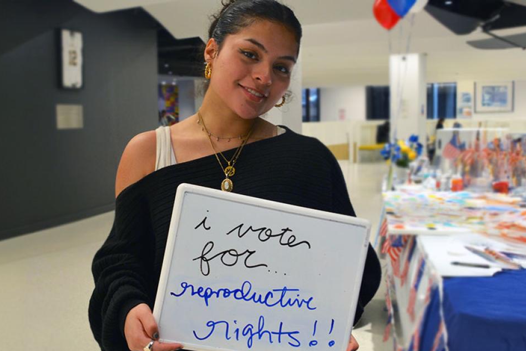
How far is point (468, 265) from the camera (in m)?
1.56
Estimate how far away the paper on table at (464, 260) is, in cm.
164.2
